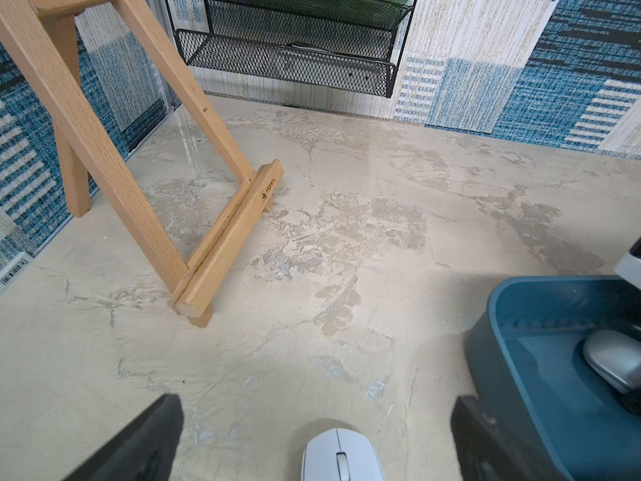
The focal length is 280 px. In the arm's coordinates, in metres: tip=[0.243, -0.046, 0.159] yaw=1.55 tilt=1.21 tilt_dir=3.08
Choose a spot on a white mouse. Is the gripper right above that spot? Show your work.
White mouse: at (343, 467)
Where the gripper would land: (301, 464)
Error right in the picture ≈ 0.027 m
Error up in the picture ≈ -0.001 m
Picture right, in the arm's axes = (cos(yaw), sin(yaw)) = (cos(1.55), sin(1.55)) = (0.021, 1.000)
Picture up, in the arm's axes = (-sin(yaw), cos(yaw)) = (-1.000, 0.021)
Move = error right · picture right + error up · picture up = 0.027 · (0.021, 1.000) + (-0.001) · (-1.000, 0.021) = (0.002, 0.027) m
Target = tip + move = (0.243, -0.046) + (0.002, 0.027) = (0.245, -0.019) m
Distance to move = √(0.002² + 0.027²) = 0.027 m
Lined up (within 0.02 m)? 0.027 ≥ 0.02, so no
